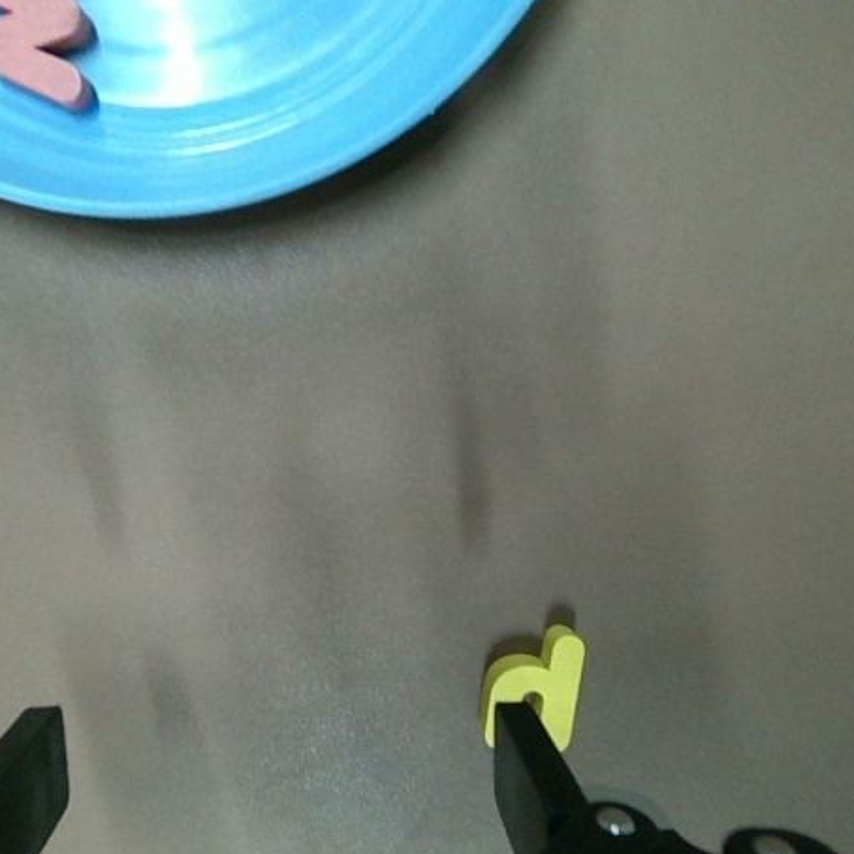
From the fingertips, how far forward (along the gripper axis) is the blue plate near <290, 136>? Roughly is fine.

1 centimetre

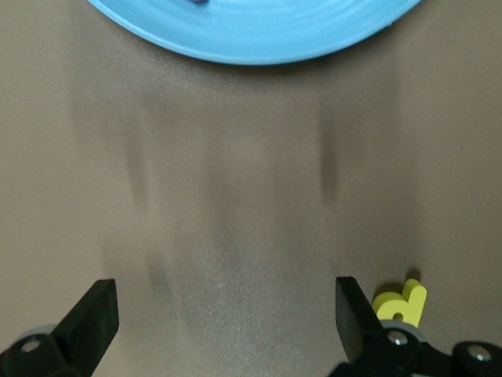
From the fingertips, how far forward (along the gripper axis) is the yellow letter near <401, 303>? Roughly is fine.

2 centimetres

